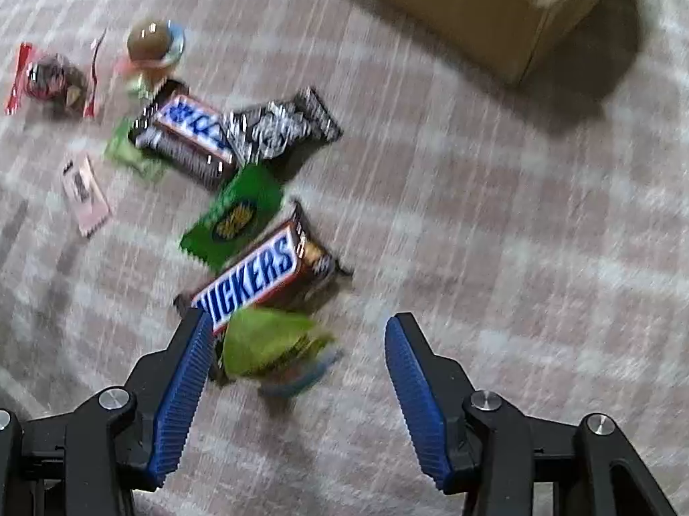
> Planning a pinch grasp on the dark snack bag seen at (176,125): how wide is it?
Approximately 3.1 centimeters
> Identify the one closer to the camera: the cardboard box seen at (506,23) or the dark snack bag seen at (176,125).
The cardboard box
